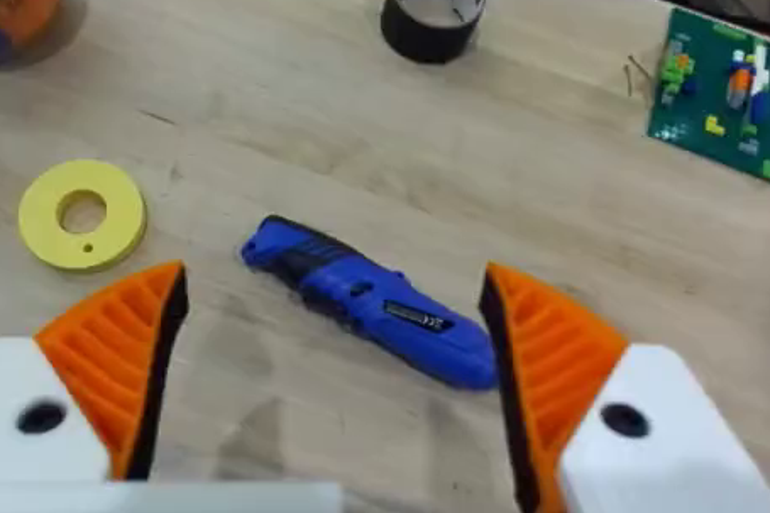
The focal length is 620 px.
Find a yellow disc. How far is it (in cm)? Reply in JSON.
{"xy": [75, 251], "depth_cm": 44.8}
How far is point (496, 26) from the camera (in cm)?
58.4
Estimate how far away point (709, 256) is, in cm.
51.8
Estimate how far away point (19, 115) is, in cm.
50.0
